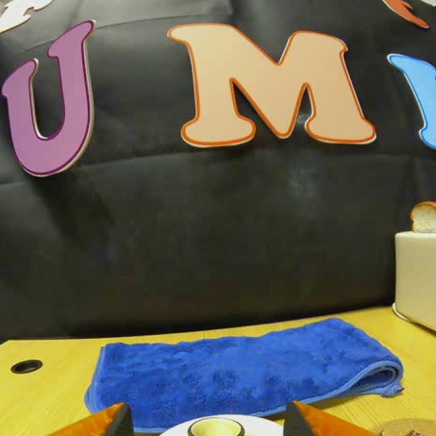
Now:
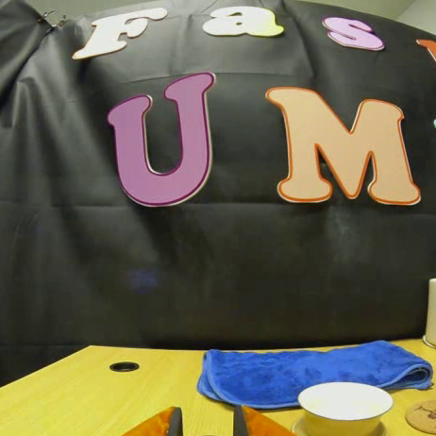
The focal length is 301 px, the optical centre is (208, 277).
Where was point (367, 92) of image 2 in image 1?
[300, 26]
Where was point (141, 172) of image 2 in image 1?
[30, 139]
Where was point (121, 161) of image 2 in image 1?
[14, 133]
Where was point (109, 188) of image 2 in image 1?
[4, 164]
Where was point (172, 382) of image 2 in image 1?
[64, 387]
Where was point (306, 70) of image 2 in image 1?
[225, 9]
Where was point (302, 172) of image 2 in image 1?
[213, 111]
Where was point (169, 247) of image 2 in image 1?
[69, 220]
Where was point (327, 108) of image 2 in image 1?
[247, 40]
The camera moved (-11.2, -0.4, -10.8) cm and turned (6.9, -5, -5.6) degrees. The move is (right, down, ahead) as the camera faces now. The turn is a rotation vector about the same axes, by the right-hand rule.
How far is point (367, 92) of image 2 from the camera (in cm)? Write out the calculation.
In image 1: (300, 26)
Lens distortion: too large to triangulate
Depth ≈ 52.8 cm
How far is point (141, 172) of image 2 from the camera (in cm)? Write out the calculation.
In image 1: (30, 139)
Lens distortion: too large to triangulate
Depth ≈ 59.6 cm
